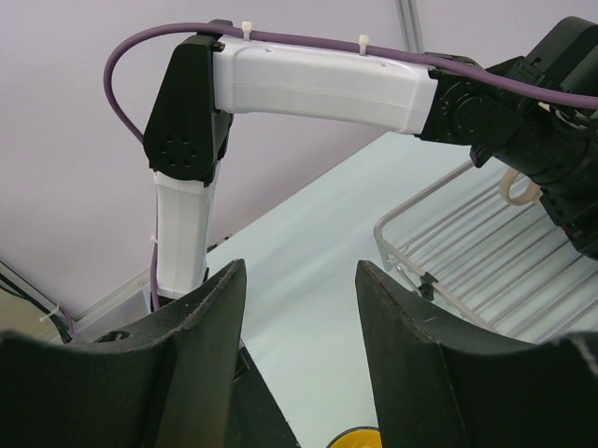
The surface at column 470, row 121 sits 29.2 centimetres from the camera.
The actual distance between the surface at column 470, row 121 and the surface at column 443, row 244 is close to 30.2 centimetres.
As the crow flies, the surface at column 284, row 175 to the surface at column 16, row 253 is 57.3 centimetres.
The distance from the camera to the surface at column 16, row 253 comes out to 69.1 centimetres.
